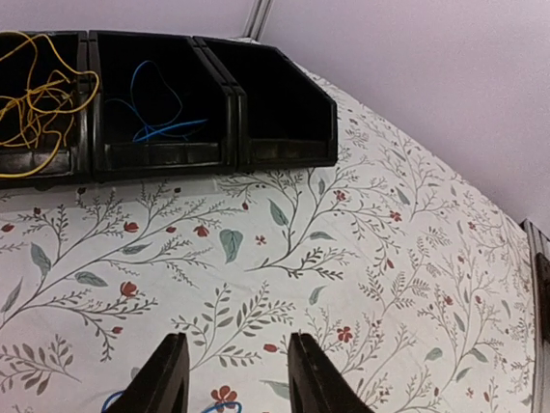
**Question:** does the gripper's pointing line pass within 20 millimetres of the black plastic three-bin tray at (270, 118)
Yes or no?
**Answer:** no

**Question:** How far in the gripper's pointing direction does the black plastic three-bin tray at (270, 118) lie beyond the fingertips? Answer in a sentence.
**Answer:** Looking down the gripper's axis, the fingertips are behind the black plastic three-bin tray at (270, 118) by 338 millimetres.

